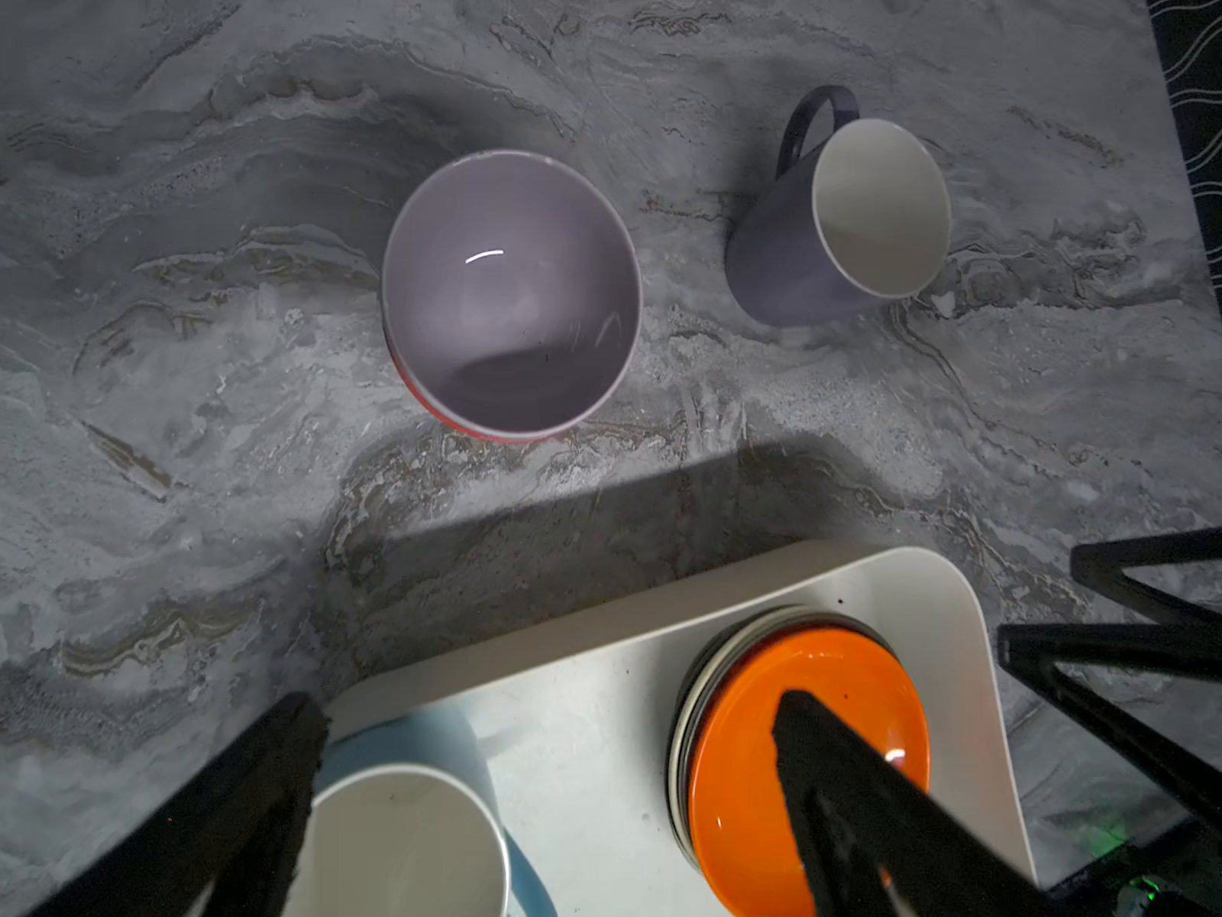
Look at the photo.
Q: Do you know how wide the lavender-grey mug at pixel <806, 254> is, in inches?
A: Around 4in.
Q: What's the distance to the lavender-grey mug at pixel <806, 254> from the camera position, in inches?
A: Around 10in.
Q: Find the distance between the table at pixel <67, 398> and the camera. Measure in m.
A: Around 0.25m.
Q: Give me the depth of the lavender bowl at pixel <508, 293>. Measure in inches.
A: Around 11in.
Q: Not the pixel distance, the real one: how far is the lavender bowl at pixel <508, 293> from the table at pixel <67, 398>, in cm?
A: Around 22cm.
